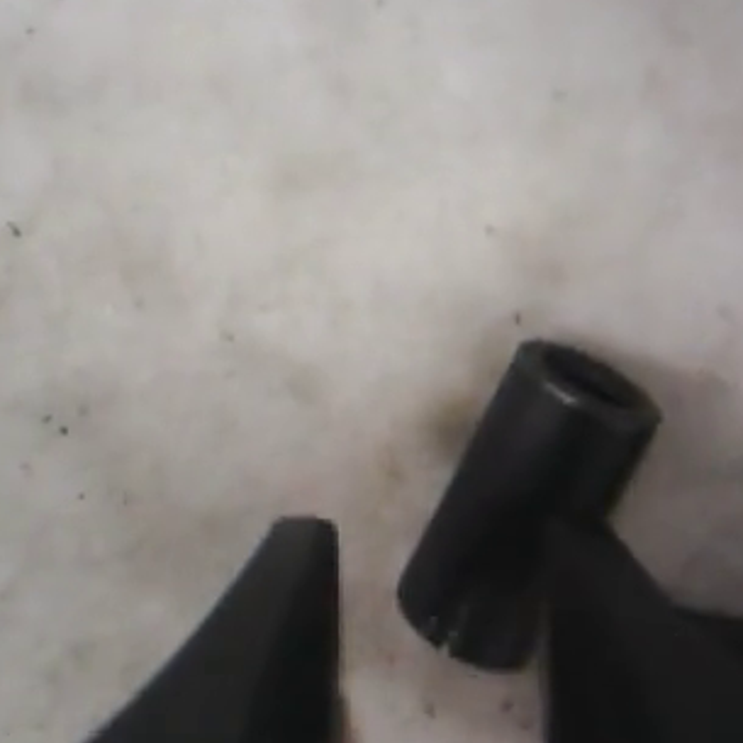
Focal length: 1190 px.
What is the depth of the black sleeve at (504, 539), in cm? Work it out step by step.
Actual span: about 3.7 cm
Opposite edges: (445, 649), (603, 361)
Span in pixels = sqrt((603 - 445)^2 + (649 - 361)^2) = 328 px
Distance from the camera = focal length * actual span / span in pixels = 1190 * 3.7 / 328 = 13.4 cm
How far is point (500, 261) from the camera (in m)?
0.138
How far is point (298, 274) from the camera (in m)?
0.142
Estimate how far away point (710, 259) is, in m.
0.135
